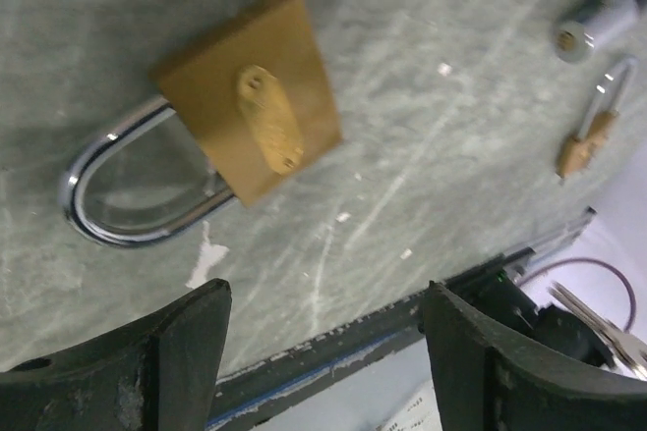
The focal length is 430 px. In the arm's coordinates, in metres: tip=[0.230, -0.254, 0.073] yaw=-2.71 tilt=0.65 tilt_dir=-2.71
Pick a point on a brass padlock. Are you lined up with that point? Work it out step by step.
Brass padlock: at (582, 144)
Where the gripper would land if lowered vertically: (255, 206)
Error right in the image ~ 0.306 m
Error up in the image ~ -0.109 m (as if seen from straight overhead; perspective puts the point's pixel above the landing spot)
Image right, in the arm's axes = (cos(yaw), sin(yaw)) = (cos(-2.71), sin(-2.71)) = (-0.908, -0.418)
Image up, in the arm's axes = (-sin(yaw), cos(yaw)) = (0.418, -0.908)
Move = error right * image right + error up * image up = 0.306 * (-0.908, -0.418) + (-0.109) * (0.418, -0.908) = (-0.323, -0.029) m
New position = tip + move = (0.230, -0.254) + (-0.323, -0.029) = (-0.093, -0.283) m
Length of the move = sqrt((-0.323)**2 + (-0.029)**2) = 0.324 m
Lined up (within 0.02 m)? 0.324 >= 0.02, so no
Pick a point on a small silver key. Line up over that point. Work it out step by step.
Small silver key: at (631, 350)
Where the gripper would land if lowered vertically: (255, 206)
Error right in the image ~ 0.317 m
Error up in the image ~ -0.295 m
Image right, in the arm's axes = (cos(yaw), sin(yaw)) = (cos(-2.71), sin(-2.71)) = (-0.908, -0.418)
Image up, in the arm's axes = (-sin(yaw), cos(yaw)) = (0.418, -0.908)
Move = error right * image right + error up * image up = 0.317 * (-0.908, -0.418) + (-0.295) * (0.418, -0.908) = (-0.411, 0.135) m
New position = tip + move = (0.230, -0.254) + (-0.411, 0.135) = (-0.181, -0.119) m
Length of the move = sqrt((-0.411)**2 + 0.135**2) = 0.433 m
Lined up to begin with (within 0.02 m)? 0.433 >= 0.02, so no
